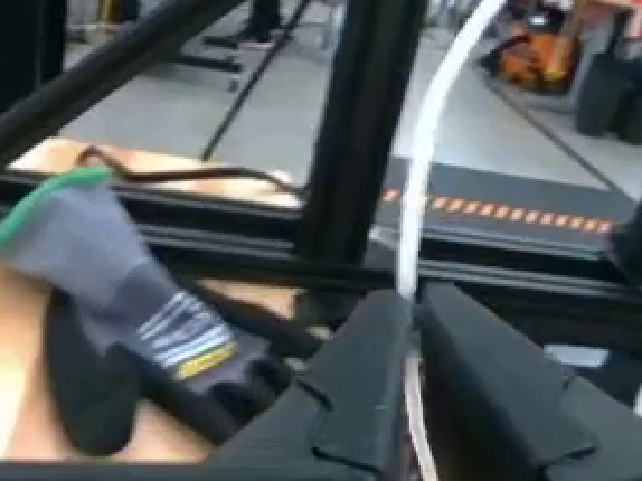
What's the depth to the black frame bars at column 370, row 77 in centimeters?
37 cm or so.
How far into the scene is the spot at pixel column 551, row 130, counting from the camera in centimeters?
About 386 cm from the camera.
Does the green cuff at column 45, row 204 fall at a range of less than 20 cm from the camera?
No
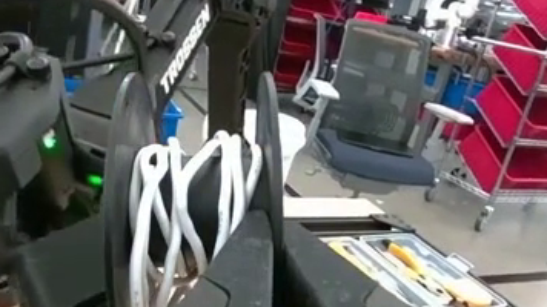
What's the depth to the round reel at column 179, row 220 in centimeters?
12 cm or so.
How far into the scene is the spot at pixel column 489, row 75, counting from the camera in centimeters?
About 357 cm from the camera.
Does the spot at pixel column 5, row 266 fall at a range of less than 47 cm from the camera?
Yes
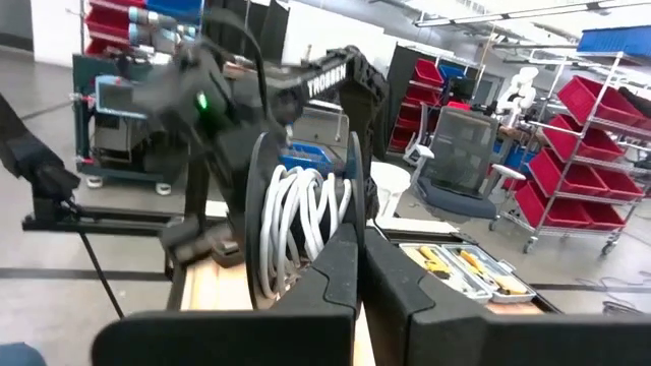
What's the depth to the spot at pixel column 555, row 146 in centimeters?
287 cm or so.
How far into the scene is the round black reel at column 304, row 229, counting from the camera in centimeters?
About 11 cm from the camera.
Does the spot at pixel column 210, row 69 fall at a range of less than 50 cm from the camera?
Yes
